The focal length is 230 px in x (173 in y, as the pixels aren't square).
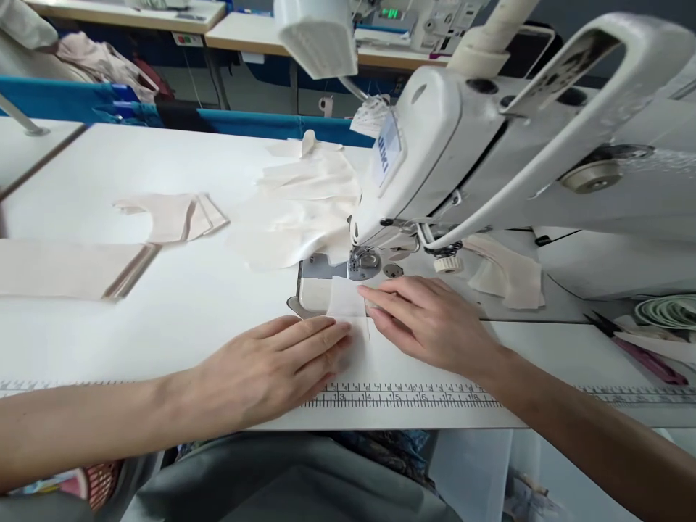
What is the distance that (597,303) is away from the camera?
32.5 cm

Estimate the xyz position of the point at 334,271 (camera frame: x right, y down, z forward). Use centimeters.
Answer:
(-1.7, 1.7, 28.0)

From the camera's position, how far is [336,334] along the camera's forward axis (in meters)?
0.193

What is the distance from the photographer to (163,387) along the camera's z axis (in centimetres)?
14.1

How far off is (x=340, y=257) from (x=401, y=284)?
0.317 feet

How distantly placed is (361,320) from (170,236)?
256 millimetres

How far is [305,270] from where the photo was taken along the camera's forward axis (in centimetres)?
27.3

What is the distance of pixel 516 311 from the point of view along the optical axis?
30.1 cm

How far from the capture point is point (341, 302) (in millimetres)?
259

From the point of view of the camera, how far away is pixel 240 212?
0.299m

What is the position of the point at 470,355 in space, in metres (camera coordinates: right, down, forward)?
(0.097, 0.101, 0.200)

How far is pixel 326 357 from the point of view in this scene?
0.183 metres

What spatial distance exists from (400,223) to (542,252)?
32.2 centimetres

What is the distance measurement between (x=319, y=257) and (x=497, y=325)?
229 millimetres

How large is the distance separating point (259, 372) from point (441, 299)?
164 millimetres

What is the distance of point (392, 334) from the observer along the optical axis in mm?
221

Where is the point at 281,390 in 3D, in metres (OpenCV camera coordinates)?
(-0.044, 0.113, 0.145)
